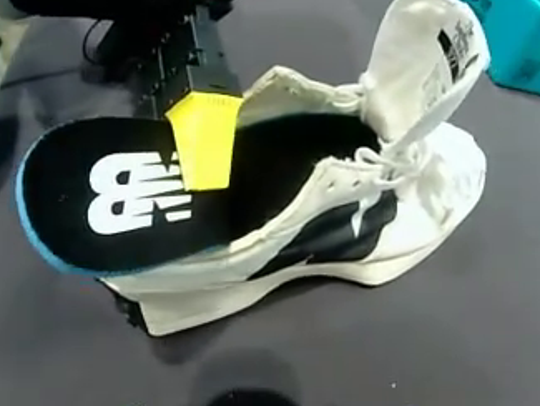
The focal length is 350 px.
Q: Estimate the distance between the camera and the shoe at (353,200). Report lengths in cm. Digits only.
A: 15.8
Q: how far away is the shoe at (353,200) from pixel (344,336)
Report lengths in cm. Digits only.
A: 10.9
Q: At what distance from the camera does pixel (24,325) appear in cm? Digits only.
A: 21.0
